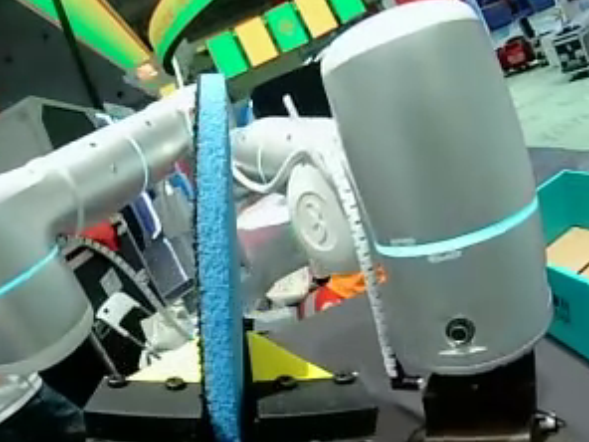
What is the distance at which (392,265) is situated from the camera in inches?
8.35

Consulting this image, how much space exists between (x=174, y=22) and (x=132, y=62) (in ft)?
3.85

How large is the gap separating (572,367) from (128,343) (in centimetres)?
207.1

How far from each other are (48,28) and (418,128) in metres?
8.02

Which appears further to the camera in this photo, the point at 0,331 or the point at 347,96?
the point at 0,331

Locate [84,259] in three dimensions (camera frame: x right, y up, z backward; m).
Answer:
(-1.109, -0.225, -2.054)

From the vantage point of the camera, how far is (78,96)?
255.73 inches

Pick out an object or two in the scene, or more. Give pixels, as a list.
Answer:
- insole (217, 325)

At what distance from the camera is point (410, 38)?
0.557 feet

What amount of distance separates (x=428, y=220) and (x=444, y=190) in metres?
0.02

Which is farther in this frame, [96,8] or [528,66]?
[528,66]

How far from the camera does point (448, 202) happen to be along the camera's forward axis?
184 millimetres

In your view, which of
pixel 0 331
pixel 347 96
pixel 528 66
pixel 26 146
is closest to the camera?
pixel 347 96

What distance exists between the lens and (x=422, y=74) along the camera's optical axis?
0.17 meters

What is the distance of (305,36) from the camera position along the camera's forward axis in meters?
7.76

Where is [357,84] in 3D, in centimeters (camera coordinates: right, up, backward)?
(3.0, 6.2, -18.8)

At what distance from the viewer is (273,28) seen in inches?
300.51

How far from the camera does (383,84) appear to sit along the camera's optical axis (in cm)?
18.0
